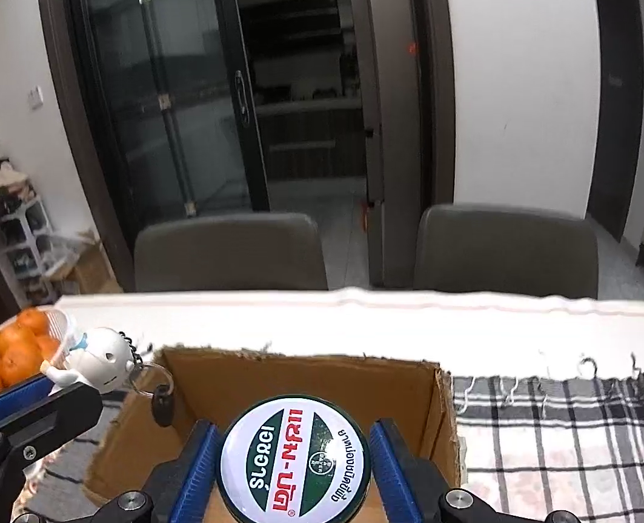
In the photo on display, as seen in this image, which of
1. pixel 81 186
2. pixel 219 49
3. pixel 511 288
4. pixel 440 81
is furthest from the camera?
pixel 81 186

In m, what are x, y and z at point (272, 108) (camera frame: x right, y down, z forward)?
(-0.400, -1.362, 3.075)

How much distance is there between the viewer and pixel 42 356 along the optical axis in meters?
0.391

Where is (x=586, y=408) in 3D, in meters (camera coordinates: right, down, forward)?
(0.336, 0.160, 0.352)

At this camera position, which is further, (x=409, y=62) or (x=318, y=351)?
(x=409, y=62)

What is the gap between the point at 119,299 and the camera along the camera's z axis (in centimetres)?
65.5

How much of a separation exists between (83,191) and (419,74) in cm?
152.0

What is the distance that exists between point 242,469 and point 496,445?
345 mm

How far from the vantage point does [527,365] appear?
0.428m

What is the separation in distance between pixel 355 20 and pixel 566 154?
93.8cm

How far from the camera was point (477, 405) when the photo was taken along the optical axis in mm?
383

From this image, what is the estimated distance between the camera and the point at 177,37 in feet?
3.968

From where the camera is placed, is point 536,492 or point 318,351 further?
point 318,351

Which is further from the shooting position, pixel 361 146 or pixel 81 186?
pixel 361 146

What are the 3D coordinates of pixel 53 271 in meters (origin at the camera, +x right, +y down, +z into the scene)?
(-1.242, -0.010, 1.417)

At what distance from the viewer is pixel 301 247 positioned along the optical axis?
2.001 ft

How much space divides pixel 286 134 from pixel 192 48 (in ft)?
6.540

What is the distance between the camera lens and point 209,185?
154.5cm

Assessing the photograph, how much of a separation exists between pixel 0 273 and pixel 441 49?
7.247 ft

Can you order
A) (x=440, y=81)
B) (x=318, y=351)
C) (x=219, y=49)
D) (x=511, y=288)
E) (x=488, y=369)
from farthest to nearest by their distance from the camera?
(x=219, y=49), (x=440, y=81), (x=511, y=288), (x=318, y=351), (x=488, y=369)

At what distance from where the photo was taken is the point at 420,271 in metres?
0.627

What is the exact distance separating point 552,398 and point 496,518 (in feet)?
1.356

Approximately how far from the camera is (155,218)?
165.2cm
